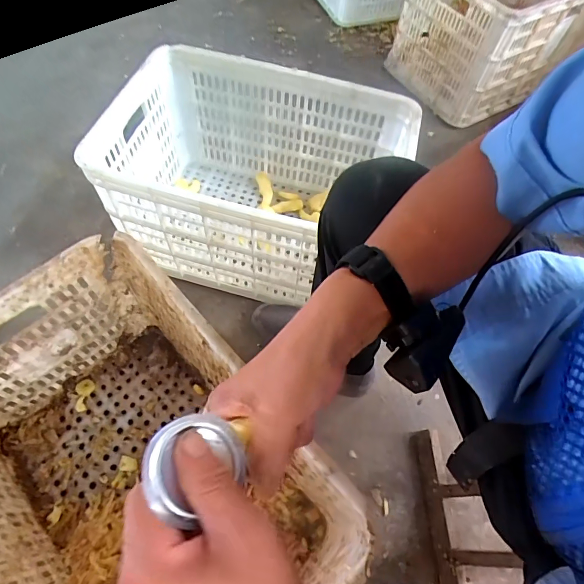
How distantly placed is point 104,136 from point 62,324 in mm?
315

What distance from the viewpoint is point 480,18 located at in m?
0.959

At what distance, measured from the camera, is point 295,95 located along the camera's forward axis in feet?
2.538

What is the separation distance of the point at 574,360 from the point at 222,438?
0.220 m

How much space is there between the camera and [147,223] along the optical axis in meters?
0.694

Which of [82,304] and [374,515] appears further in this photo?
[374,515]

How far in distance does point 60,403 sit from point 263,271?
425 millimetres

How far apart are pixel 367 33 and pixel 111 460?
1363mm

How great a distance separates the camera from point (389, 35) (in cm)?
127.5

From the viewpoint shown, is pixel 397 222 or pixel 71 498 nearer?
pixel 397 222

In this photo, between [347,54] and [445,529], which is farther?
[347,54]

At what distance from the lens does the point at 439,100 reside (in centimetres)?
114.5

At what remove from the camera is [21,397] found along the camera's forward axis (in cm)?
64.8

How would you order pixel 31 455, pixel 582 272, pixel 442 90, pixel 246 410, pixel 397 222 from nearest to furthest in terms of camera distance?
pixel 246 410, pixel 397 222, pixel 582 272, pixel 31 455, pixel 442 90

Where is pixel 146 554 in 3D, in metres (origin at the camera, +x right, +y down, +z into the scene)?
(-0.067, 0.121, 0.185)

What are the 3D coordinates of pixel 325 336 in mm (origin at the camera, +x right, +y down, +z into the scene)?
(22, 30, 271)

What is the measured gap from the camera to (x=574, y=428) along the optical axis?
9.48 inches

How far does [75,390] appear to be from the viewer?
0.715 metres

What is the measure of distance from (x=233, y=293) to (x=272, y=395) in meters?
0.618

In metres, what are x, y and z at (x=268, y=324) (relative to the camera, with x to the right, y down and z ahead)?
(-0.043, 0.061, 0.749)

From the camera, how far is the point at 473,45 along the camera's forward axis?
1043mm

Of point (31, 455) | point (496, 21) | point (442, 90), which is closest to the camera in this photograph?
point (31, 455)

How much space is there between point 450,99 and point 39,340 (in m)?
1.174
